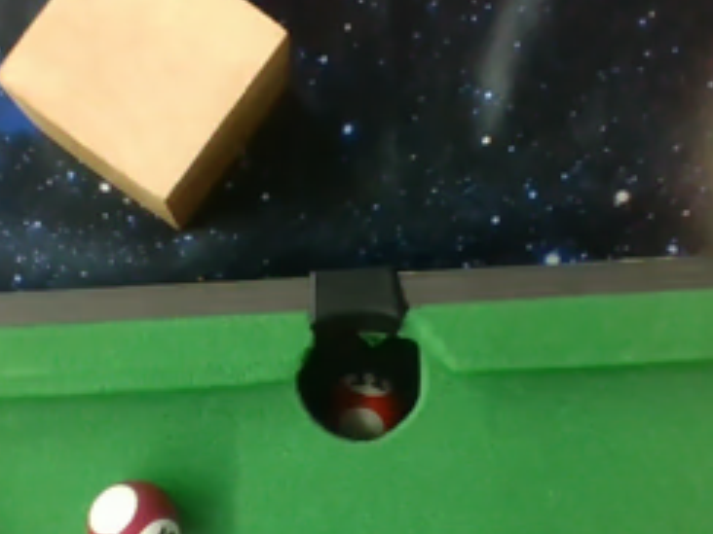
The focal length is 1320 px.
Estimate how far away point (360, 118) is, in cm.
41.3
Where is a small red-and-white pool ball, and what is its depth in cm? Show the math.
Pixel: (132, 523)
Edges: (89, 526), (179, 526)
Size in the image = 179 - 89 = 90 px
Real size: about 2.3 cm
Depth = focal length * real size / size in the image = 1320 * 2.3 / 90 = 33.7 cm
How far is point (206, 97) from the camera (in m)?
0.356
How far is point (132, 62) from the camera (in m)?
0.356
